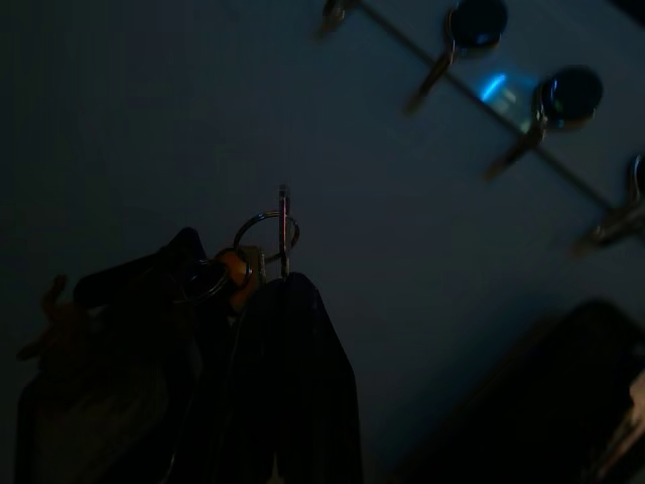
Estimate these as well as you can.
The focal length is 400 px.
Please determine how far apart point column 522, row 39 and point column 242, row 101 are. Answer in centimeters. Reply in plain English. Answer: The Euclidean distance from point column 522, row 39 to point column 242, row 101 measures 12.0cm.
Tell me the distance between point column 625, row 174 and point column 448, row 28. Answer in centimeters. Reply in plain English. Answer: The straight-line distance between point column 625, row 174 and point column 448, row 28 is 9.2cm.
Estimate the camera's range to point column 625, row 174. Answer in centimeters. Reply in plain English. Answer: Along the camera's viewing axis, point column 625, row 174 is 15.8cm out.
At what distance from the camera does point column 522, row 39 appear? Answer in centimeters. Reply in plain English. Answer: The image puts point column 522, row 39 at a depth of 16.4cm.
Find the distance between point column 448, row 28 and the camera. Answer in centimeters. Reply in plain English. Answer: Point column 448, row 28 appears at a camera distance of 16.1cm.
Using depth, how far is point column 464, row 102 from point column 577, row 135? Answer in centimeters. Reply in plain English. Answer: Straight-line distance, point column 464, row 102 to point column 577, row 135: 4.7cm.
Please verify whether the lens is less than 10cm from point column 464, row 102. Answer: nope
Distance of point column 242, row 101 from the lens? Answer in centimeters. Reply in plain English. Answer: Along the camera's viewing axis, point column 242, row 101 is 17.1cm out.
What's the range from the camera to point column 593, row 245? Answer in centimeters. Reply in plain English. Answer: Measured from the camera, point column 593, row 245 is 15.7cm away.
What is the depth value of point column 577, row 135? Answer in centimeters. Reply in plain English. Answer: By my estimate, point column 577, row 135 is 16.0cm from the camera.
